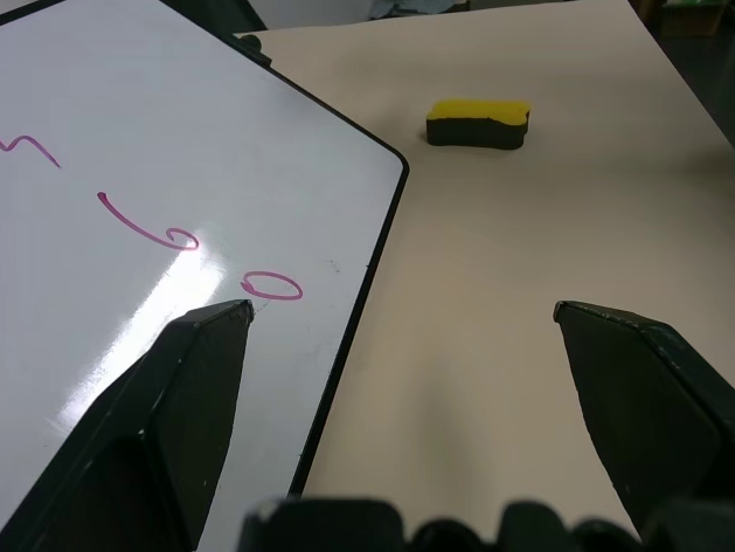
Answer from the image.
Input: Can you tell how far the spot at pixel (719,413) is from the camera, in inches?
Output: Around 2.3in
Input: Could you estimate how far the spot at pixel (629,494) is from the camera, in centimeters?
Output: Around 7.6cm
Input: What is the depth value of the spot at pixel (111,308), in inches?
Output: Around 6.5in
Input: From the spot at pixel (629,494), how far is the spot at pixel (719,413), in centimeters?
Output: Around 2.4cm
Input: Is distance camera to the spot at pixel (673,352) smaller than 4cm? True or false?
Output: False
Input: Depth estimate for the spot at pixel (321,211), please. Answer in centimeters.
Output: Around 25.6cm
